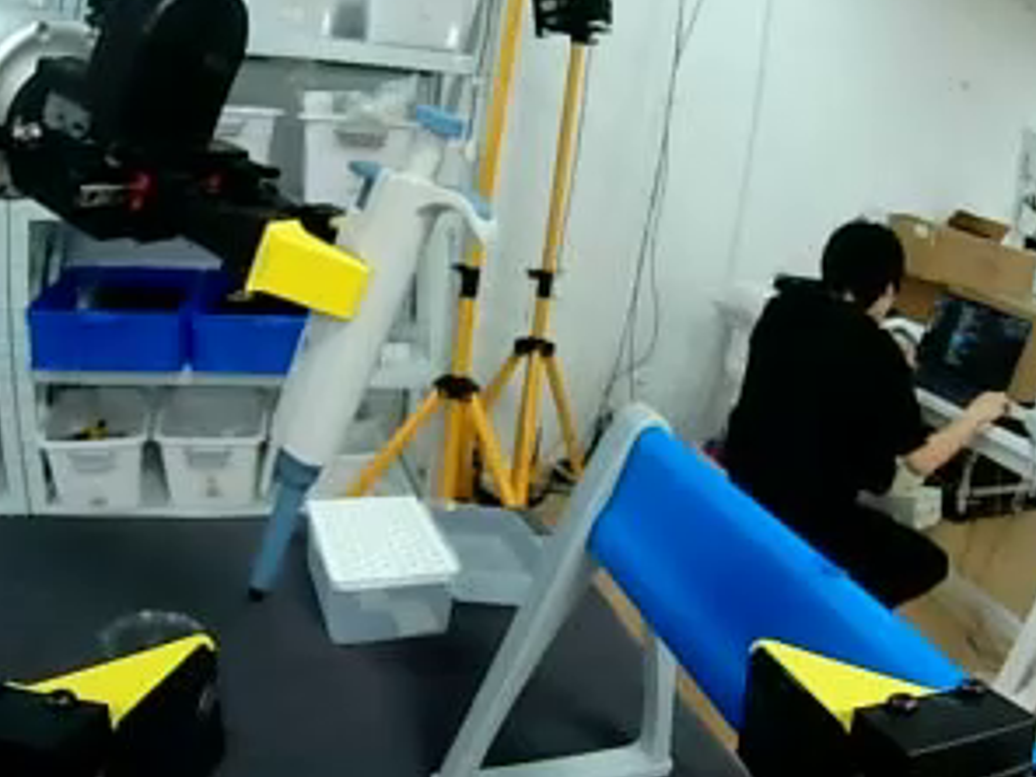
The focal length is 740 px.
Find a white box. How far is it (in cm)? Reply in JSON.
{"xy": [383, 568], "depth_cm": 56.7}
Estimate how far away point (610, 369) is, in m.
2.746
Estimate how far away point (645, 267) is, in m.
2.645
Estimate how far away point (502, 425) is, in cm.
258.2
